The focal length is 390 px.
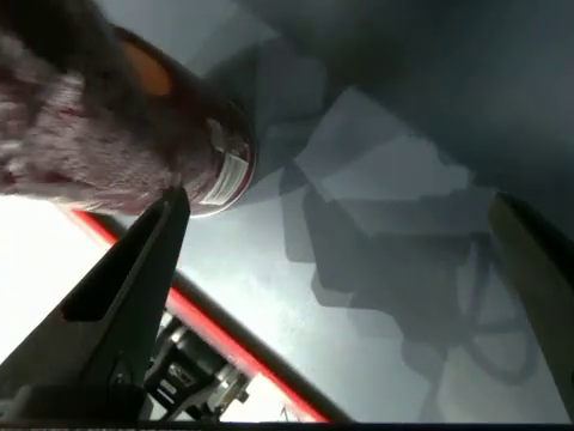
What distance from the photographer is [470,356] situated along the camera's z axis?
0.190 metres

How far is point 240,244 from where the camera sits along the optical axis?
0.712 feet

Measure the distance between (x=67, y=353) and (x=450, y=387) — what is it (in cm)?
18.2

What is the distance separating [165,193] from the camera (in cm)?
12.1

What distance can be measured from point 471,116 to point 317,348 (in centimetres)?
14.6

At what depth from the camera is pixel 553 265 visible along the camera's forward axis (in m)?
0.084

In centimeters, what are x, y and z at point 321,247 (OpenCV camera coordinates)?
(1.9, 1.7, 20.8)

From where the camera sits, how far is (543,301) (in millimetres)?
90

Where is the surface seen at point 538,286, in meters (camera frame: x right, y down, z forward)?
(0.062, 0.018, 0.092)

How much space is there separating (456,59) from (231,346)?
0.633 ft

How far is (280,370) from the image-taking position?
20.8 centimetres

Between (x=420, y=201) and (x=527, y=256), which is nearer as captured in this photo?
(x=527, y=256)

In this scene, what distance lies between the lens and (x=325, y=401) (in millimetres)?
203

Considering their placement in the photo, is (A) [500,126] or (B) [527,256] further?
(A) [500,126]

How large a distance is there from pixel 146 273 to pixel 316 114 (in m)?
0.147

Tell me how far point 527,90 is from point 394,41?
7.3 cm

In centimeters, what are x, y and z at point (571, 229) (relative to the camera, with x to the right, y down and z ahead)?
(13.9, 0.7, 18.1)

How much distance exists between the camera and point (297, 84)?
0.217m

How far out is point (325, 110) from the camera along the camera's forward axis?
0.211 metres

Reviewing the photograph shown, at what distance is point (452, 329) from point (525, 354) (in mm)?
37

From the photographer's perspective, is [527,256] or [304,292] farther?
[304,292]
